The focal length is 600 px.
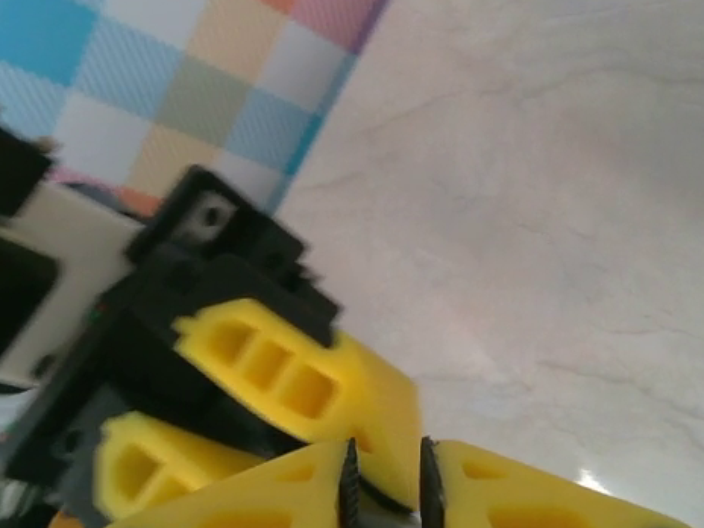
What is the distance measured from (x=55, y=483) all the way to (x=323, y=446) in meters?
0.104

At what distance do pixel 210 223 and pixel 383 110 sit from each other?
45.6 centimetres

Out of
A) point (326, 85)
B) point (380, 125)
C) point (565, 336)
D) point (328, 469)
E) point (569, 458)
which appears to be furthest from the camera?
point (326, 85)

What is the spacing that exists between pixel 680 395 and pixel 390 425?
0.237 m

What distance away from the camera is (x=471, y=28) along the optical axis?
51.7 centimetres

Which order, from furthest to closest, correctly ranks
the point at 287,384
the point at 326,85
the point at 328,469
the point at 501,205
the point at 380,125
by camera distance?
the point at 326,85 > the point at 380,125 > the point at 501,205 > the point at 287,384 > the point at 328,469

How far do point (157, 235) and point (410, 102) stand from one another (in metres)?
0.435

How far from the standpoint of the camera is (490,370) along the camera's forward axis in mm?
402

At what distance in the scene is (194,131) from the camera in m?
0.704

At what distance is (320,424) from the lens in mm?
126

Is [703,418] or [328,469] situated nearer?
[328,469]

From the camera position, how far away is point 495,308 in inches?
16.28

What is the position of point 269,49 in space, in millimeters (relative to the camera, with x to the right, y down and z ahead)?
(-95, -249, 686)

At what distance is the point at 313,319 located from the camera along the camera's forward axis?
13.5 centimetres

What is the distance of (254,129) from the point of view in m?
0.731

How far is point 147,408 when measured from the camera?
14.7 centimetres

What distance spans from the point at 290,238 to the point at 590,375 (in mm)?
235

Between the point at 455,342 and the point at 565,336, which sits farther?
the point at 455,342

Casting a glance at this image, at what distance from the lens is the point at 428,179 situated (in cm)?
51.0

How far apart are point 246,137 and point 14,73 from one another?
0.249 m

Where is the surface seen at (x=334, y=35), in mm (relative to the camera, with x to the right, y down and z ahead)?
(-21, -274, 707)

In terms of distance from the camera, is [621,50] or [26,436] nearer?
[26,436]

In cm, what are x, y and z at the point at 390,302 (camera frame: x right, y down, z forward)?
(3.3, 3.3, 50.8)
